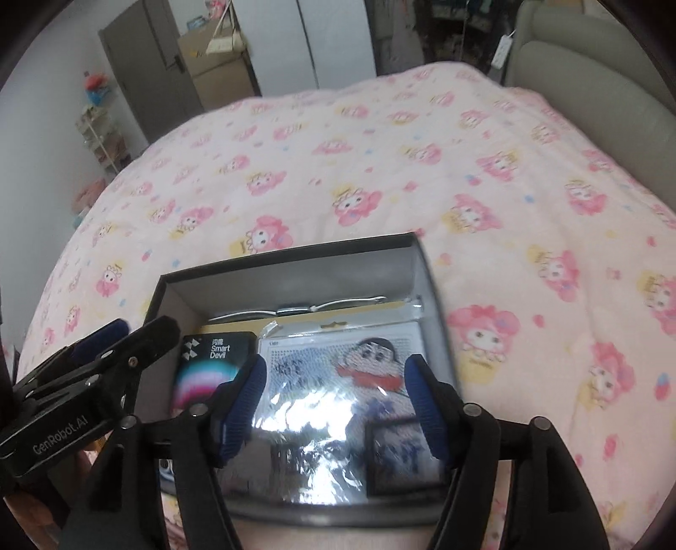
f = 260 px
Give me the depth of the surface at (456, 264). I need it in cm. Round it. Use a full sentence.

The depth of the surface at (456, 264) is 31 centimeters.

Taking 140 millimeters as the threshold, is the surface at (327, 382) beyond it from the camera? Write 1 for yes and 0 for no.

1

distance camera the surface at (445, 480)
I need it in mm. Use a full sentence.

From the viewpoint of this photo, the surface at (445, 480) is 164 millimeters away.

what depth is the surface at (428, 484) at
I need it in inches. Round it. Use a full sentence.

Looking through the camera, the surface at (428, 484) is about 7 inches away.

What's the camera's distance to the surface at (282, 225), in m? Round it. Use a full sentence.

In this image, the depth of the surface at (282, 225) is roughly 0.41 meters.

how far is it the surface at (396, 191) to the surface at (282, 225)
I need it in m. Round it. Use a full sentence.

Measured point to point, the surface at (396, 191) and the surface at (282, 225) are 0.20 meters apart.

